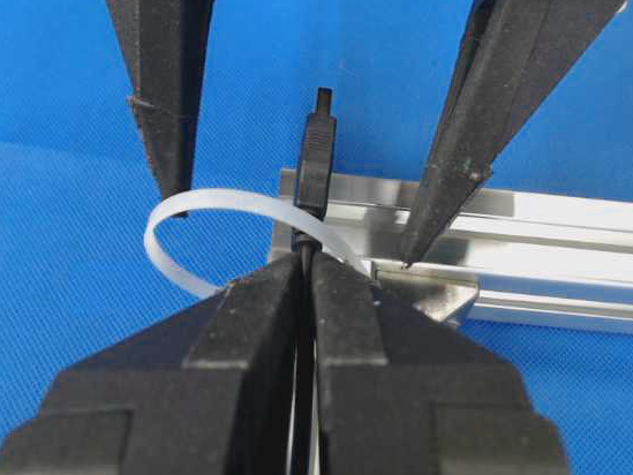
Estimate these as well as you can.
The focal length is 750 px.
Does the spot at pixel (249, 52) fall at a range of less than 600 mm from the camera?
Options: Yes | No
Yes

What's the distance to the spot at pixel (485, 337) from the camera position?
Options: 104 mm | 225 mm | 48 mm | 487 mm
225 mm

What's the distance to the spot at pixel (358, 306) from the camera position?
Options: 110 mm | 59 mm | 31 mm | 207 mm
110 mm

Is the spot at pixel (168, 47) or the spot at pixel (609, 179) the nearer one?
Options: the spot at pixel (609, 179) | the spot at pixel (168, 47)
the spot at pixel (168, 47)

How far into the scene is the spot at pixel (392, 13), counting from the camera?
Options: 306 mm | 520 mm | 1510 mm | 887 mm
306 mm

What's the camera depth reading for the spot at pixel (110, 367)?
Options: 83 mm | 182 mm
83 mm

